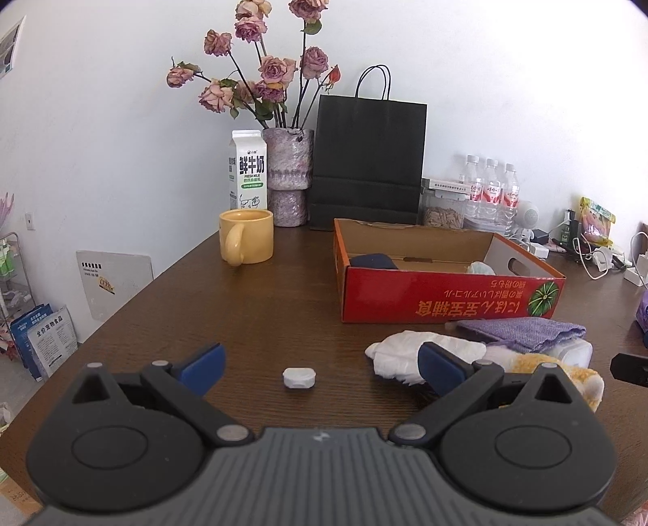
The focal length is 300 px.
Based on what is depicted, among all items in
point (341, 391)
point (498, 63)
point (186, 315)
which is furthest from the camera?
point (498, 63)

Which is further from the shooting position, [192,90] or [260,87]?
[192,90]

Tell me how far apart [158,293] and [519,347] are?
451 millimetres

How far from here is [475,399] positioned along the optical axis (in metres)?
0.070

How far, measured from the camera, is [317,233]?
2.261 ft

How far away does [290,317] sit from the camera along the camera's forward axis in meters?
0.358

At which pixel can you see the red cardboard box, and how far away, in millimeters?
(446, 302), 336 millimeters

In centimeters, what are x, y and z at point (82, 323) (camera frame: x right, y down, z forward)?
(-113.4, 25.0, 107.9)

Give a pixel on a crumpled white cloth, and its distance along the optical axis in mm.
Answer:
[409,352], 257 mm

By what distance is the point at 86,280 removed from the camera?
979 millimetres

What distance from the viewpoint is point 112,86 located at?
694mm

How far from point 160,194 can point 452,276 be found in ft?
2.840

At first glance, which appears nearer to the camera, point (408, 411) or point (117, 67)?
point (408, 411)

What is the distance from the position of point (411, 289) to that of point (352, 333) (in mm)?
82

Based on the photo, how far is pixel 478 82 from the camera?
63.9 cm

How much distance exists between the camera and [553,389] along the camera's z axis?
7.0 cm

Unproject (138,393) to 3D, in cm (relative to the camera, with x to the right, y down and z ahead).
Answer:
(-5.9, 4.0, 7.9)

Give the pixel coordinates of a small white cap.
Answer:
(299,378)

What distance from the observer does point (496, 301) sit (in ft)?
1.108

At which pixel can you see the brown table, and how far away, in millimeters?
(259, 308), 374 millimeters

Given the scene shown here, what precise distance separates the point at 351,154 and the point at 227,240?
37.3cm
